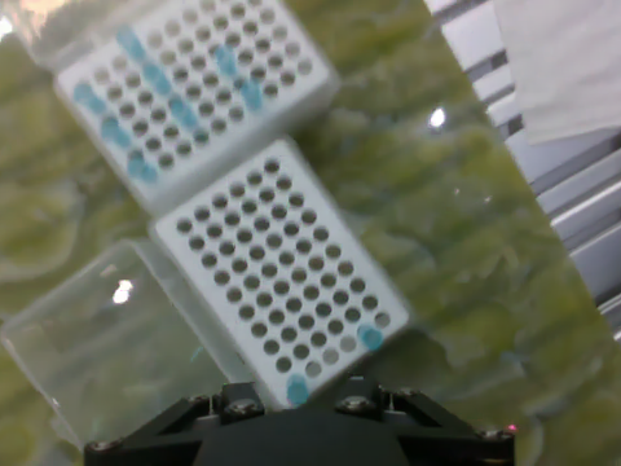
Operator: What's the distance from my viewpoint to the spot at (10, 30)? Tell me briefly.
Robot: Roughly 336 mm from the viewpoint.
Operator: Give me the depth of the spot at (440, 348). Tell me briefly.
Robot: Roughly 344 mm.
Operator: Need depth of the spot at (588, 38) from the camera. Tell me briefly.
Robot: Looks like 356 mm.
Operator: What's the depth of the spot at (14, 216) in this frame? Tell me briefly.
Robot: Close to 334 mm.
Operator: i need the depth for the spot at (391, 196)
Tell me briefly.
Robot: Looks like 346 mm.
